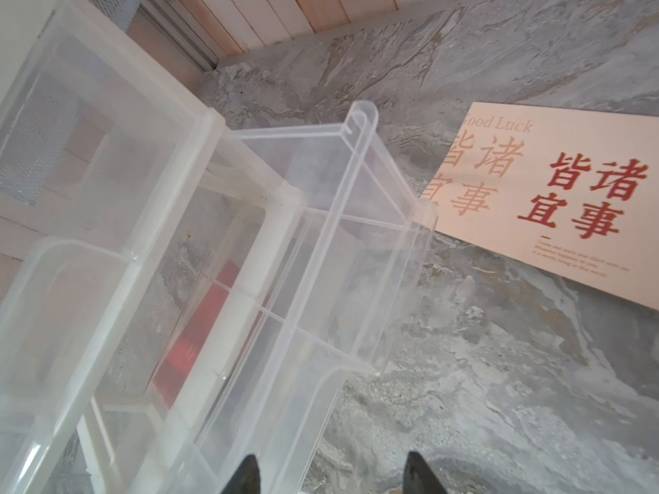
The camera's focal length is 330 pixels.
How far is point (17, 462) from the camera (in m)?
0.15
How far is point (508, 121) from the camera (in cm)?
21.5
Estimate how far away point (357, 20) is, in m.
0.37
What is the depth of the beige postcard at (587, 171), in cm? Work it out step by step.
True size ≈ 9.1 cm
Opposite edges: (551, 272), (608, 113)
Size in pixels = √((608 − 551)² + (272 − 113)²) = 169 px
Depth = focal length × true size / size in pixels = 330 × 9.1 / 169 = 17.8 cm
